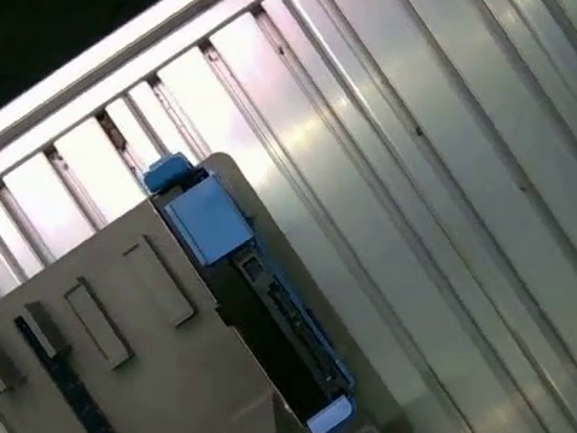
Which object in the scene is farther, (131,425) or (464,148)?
(464,148)

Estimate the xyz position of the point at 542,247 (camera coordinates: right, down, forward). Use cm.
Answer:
(16.2, 2.0, 36.6)

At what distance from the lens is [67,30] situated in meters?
1.192

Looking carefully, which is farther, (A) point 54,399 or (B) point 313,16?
(B) point 313,16

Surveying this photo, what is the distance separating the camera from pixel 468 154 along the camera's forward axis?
36.8cm

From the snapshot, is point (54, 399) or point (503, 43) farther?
point (503, 43)

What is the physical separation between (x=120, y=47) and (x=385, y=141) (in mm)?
179

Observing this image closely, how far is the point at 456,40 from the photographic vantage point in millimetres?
372

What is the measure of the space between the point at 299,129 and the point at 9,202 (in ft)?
0.632

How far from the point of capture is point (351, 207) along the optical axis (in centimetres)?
36.3

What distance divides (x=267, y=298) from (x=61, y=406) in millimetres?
211

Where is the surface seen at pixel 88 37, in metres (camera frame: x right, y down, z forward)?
(-0.424, -0.379, 1.194)

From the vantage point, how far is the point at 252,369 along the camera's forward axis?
0.346m

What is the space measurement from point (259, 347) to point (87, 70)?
0.790ft

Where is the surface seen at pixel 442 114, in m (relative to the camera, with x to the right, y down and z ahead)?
(0.098, -0.065, 0.369)

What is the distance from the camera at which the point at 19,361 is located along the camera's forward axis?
33.8 centimetres

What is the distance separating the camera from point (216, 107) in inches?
14.25

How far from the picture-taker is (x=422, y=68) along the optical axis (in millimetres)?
370

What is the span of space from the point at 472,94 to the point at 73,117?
0.256 m

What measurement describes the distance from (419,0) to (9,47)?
108.2cm

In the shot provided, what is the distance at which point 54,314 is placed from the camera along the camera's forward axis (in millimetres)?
339
